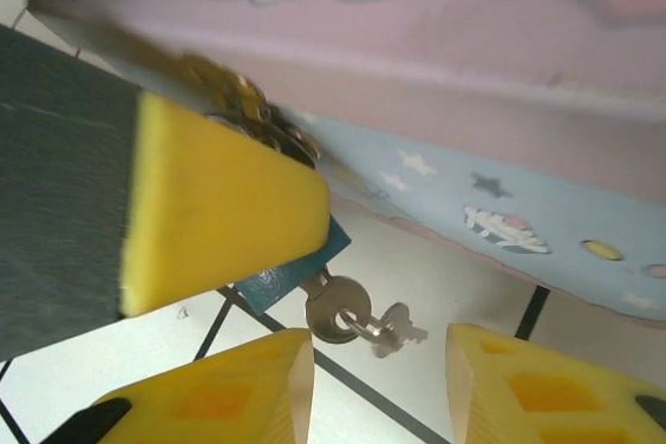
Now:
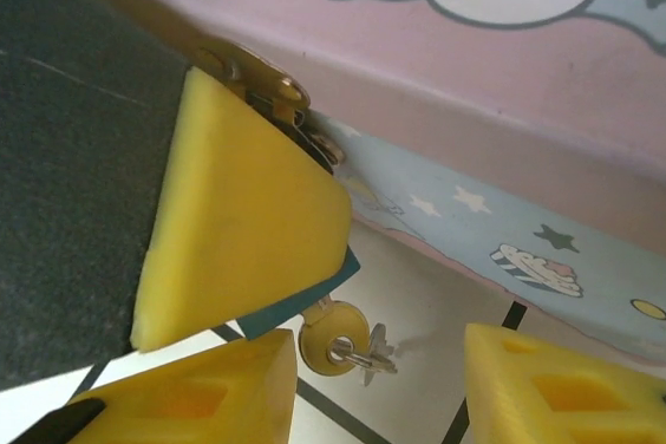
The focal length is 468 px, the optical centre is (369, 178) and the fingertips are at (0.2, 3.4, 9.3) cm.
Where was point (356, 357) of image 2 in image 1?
[362, 329]
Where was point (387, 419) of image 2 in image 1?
[411, 392]
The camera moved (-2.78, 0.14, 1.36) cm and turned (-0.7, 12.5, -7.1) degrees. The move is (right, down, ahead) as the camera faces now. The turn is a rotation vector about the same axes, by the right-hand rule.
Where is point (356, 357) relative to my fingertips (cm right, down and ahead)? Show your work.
In image 1: (362, 329)
Lens distortion: small
Corrected for the turn = (362, 329) rotated by (0.7, -12.5, 7.1) degrees = (239, 319)
Shift in x = 239 − 356 = -117 px
Pixels from centre = 239 − 369 = -130 px
Depth = (focal length × move right − pixels from centre × move ahead) ÷ shift = (468 × (-2.78) − (-130) × 1.36) ÷ (-117) = (-1301.04 − (-176.8)) ÷ (-117) = -1124.24 ÷ (-117) = 9.6 cm
Right of the camera = (x − centre x) × depth ÷ focal length = (356 − 369) × 9.6 ÷ 468 = -0.3 cm
Down from the camera = (y − centre y) × depth ÷ focal length = (357 − 178) × 9.6 ÷ 468 = 3.7 cm
From the fingertips = (right, down, depth) − fingertips = (-0.3, 3.7, 9.6) − (0.2, 3.4, 9.3) = (-0.5, 0.3, 0.3) cm
Would closing now pinch that exact spot? yes
